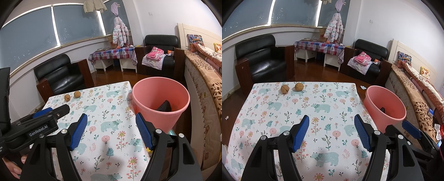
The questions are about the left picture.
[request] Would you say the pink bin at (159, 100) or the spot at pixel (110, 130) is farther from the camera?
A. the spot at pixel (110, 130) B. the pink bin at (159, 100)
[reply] B. the pink bin at (159, 100)
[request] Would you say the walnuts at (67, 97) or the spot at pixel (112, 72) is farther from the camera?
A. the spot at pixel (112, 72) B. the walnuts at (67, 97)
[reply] A. the spot at pixel (112, 72)
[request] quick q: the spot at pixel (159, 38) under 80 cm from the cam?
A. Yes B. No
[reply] B. No
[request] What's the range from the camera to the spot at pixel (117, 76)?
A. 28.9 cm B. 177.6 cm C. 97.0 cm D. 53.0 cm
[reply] B. 177.6 cm
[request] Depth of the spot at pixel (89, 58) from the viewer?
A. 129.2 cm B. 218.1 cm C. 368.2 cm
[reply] B. 218.1 cm
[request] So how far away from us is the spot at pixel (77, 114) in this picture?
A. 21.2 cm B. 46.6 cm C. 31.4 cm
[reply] C. 31.4 cm
